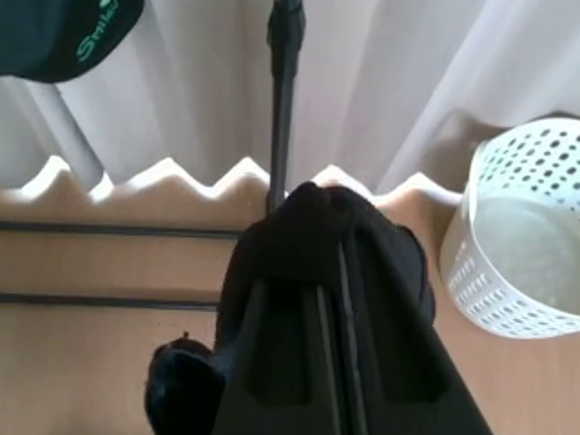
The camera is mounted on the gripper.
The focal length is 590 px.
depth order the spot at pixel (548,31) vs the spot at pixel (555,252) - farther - the spot at pixel (555,252)
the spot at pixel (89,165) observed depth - 1.24 meters
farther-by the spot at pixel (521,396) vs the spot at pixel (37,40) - 0.60 meters
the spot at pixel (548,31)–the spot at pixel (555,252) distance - 0.62 meters
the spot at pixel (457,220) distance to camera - 1.19 meters
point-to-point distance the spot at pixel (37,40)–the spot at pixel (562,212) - 1.13 meters
